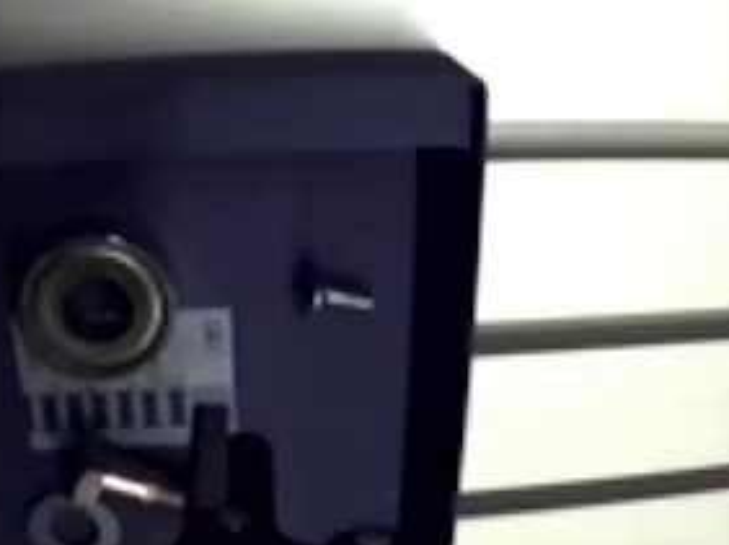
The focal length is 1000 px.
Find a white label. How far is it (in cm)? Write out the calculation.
Position in the image: (133, 406)
Edge pixels: (24, 395), (234, 372)
Size in the image = √((234 - 24)² + (395 - 372)²) = 211 px
Real size ≈ 5.0 cm
Depth = focal length · real size / size in the image = 1000 · 5.0 / 211 = 23.7 cm
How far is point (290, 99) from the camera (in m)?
0.180
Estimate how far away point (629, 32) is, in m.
0.204
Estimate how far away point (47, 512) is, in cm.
24.3
